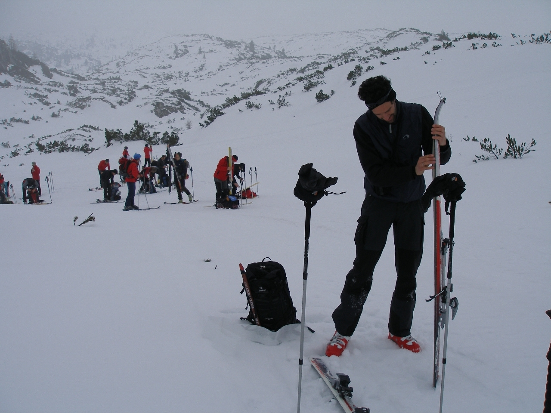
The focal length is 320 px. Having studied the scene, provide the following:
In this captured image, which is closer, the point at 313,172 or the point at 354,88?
the point at 313,172

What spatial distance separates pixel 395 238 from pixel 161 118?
118 ft

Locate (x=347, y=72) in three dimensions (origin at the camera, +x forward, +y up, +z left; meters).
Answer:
(24.48, 10.17, -5.43)

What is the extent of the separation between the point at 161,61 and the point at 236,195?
6898 centimetres

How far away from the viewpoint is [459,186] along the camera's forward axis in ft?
6.47

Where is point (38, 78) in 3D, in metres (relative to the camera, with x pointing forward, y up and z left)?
(49.28, 19.61, 36.16)

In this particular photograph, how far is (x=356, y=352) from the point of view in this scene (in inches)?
101

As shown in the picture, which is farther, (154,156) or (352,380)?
(154,156)

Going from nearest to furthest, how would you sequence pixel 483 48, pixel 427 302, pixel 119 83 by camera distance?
pixel 427 302
pixel 483 48
pixel 119 83

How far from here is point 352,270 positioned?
257cm

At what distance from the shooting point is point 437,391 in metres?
2.15

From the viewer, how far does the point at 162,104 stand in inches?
1438

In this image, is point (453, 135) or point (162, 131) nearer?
point (453, 135)

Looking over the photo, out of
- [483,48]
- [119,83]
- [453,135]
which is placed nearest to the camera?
[453,135]

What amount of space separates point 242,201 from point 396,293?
8136 millimetres

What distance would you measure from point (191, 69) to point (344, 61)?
41.8m

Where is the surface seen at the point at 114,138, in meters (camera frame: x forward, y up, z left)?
(23.47, 4.93, 11.71)

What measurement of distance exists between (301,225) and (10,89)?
5046 cm

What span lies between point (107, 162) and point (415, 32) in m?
38.7

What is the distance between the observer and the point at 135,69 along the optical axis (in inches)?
2469

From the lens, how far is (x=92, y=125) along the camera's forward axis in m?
33.6

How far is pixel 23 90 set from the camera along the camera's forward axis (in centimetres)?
4147

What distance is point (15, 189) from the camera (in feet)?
51.8
